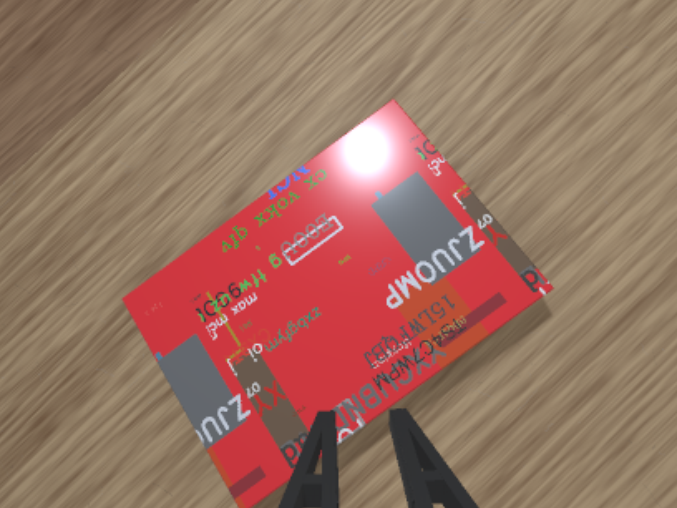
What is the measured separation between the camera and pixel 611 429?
23.1cm

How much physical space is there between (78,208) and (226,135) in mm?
113

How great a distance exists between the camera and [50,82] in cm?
59.3

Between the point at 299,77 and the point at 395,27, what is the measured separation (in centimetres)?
7.0

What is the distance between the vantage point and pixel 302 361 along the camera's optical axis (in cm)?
23.6

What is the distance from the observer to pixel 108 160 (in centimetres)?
30.4

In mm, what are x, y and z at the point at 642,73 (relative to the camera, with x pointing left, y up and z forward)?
(-179, 106, 257)

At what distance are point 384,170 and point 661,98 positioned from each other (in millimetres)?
166

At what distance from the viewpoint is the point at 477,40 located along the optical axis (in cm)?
27.7

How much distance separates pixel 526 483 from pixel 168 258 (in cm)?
24.3

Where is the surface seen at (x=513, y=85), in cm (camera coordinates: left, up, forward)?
(-10.7, 10.3, 26.8)

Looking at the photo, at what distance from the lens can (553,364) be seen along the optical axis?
240 millimetres

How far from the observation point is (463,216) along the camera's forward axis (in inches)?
9.25

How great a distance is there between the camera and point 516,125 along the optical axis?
264mm

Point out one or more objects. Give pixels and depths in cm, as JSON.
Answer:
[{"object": "box", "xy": [329, 299], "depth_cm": 23.9}]
